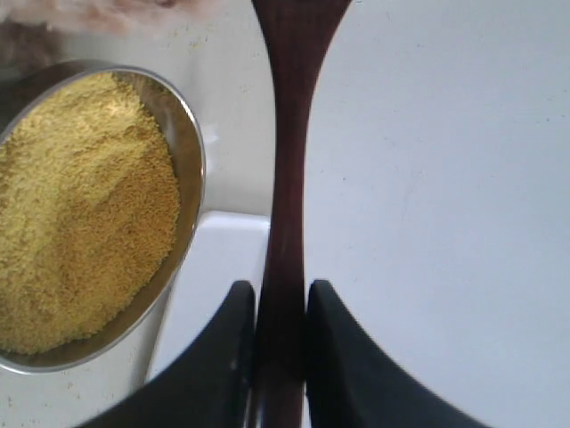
- vertical offset, wrist-cam image, gripper line to the metal bowl seen at column 20, row 95
Report lengths in cm. A rough figure will do. Use signs: + is down.
= -5
- lateral delta fingertips to the metal bowl seen at column 20, row 95
Report lengths in cm. A rough figure will do. Use signs: + is left.
= +9
- What is the distance between the camera and the metal bowl seen at column 20, row 95? Report lengths in cm. A rough figure will do.
= 16
